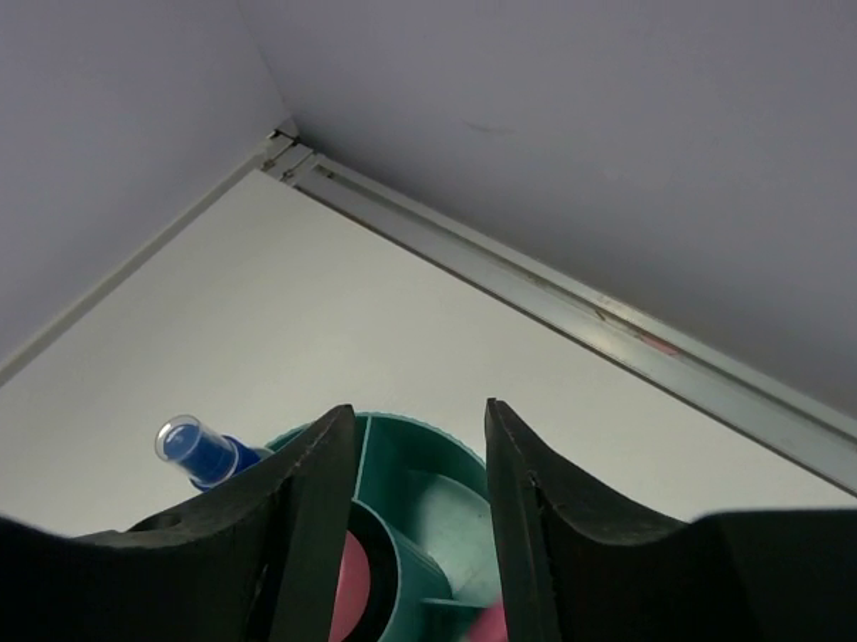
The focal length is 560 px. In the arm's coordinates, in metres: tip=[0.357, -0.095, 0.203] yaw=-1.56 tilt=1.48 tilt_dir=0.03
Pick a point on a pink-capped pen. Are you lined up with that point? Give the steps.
Pink-capped pen: pixel (479, 639)
Spot straight below the gripper: (510, 571)
Error right in the picture: about 0.001 m
Error up in the picture: about -0.044 m
Picture right, in the arm's axes = (cos(yaw), sin(yaw)) = (cos(-1.56), sin(-1.56)) = (0.011, -1.000)
Picture up, in the arm's axes = (-sin(yaw), cos(yaw)) = (1.000, 0.011)
Move = error right * picture right + error up * picture up = 0.001 * (0.011, -1.000) + (-0.044) * (1.000, 0.011) = (-0.044, -0.001) m
Goal = tip + move = (0.357, -0.095) + (-0.044, -0.001) = (0.313, -0.096) m
Length of the move = sqrt((-0.044)^2 + (-0.001)^2) = 0.044 m
Lined up (within 0.02 m)? 0.044 >= 0.02, so no
